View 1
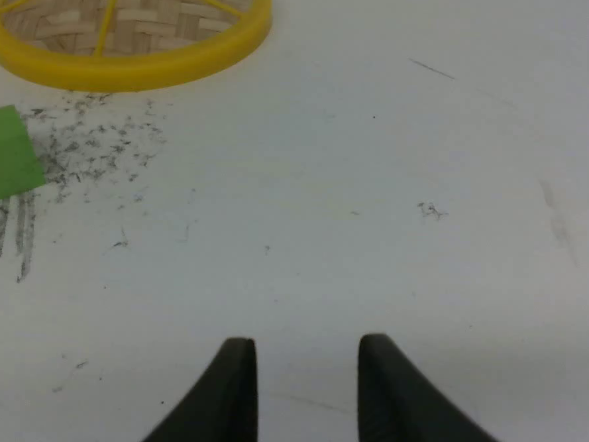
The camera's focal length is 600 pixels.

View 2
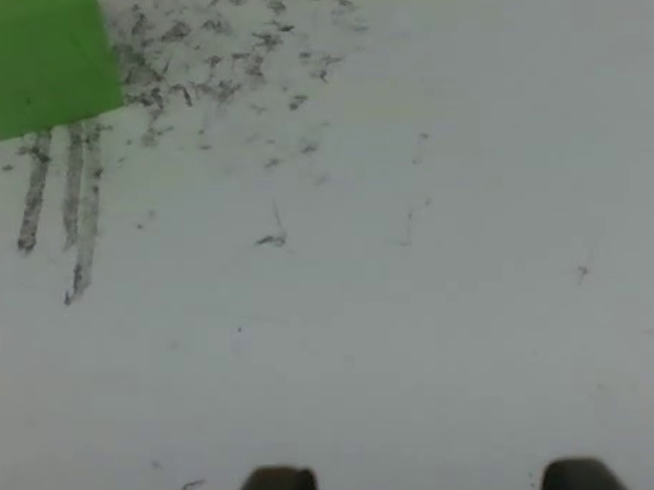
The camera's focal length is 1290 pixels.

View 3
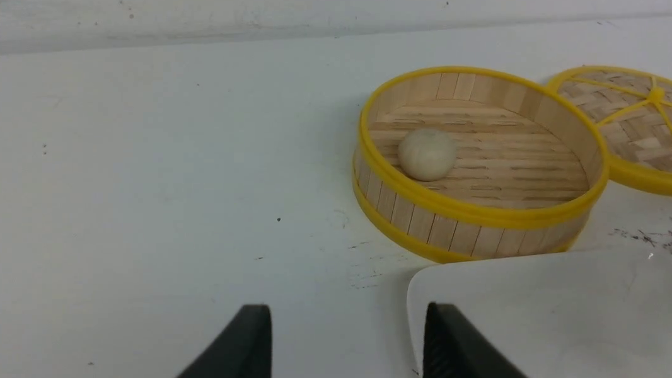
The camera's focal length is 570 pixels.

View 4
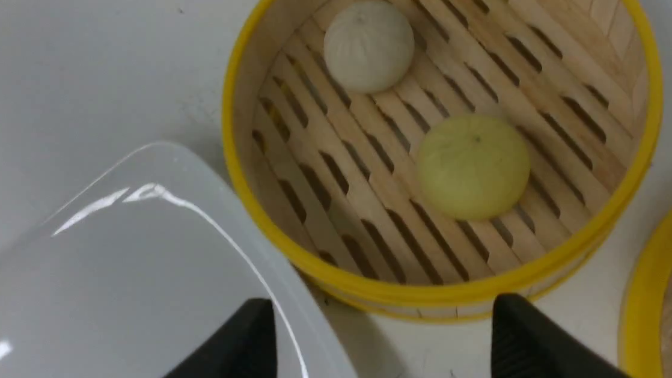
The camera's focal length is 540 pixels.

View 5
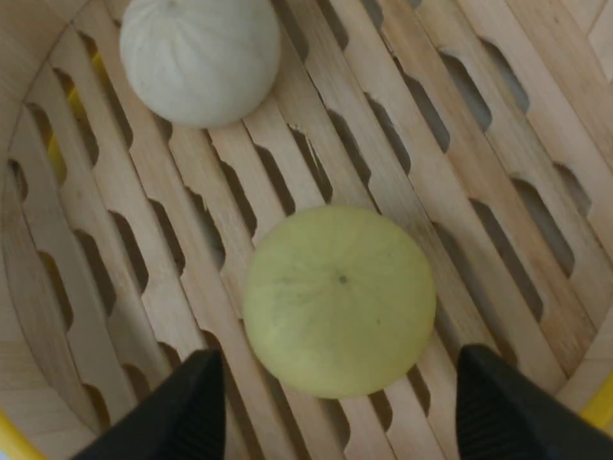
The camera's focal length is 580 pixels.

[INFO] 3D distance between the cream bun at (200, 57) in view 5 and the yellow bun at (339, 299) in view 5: 8.6 cm
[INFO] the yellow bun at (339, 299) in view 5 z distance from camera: 15.6 cm
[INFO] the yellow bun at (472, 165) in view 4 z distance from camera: 26.0 cm
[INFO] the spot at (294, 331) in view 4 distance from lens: 29.5 cm
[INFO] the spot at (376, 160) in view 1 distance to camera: 35.2 cm
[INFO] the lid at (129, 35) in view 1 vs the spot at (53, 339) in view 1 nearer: The spot at (53, 339) in view 1
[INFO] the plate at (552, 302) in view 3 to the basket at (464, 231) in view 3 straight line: 8.9 cm
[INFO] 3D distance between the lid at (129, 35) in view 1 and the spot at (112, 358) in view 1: 25.1 cm
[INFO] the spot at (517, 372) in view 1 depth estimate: 24.8 cm
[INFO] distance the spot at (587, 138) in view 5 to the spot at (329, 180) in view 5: 8.3 cm
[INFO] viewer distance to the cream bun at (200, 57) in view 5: 18.0 cm
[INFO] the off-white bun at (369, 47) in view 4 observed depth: 30.2 cm
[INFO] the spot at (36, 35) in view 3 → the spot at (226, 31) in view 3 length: 22.5 cm
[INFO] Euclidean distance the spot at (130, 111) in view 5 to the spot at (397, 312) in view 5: 12.6 cm
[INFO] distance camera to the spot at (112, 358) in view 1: 25.1 cm
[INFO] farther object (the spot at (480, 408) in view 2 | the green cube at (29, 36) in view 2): The green cube at (29, 36) in view 2
